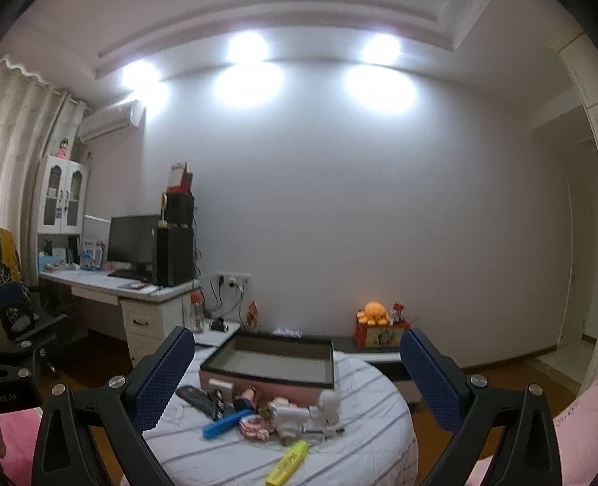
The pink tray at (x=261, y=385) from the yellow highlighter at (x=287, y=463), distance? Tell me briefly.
Just about 0.18 metres.
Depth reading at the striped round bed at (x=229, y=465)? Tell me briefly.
Depth: 0.23 metres.
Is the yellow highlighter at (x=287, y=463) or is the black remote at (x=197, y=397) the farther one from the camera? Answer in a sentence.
The black remote, it's more distant.
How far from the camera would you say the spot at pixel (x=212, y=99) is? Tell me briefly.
Roughly 1.64 metres from the viewpoint.
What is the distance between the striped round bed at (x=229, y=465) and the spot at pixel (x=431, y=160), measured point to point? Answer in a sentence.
They're about 1.94 metres apart.
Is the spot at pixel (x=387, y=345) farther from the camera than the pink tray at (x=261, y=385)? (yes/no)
Yes.
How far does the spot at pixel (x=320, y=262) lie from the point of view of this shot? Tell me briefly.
1.59 metres.
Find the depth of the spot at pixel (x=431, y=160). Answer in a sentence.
I'd say 1.55 metres.
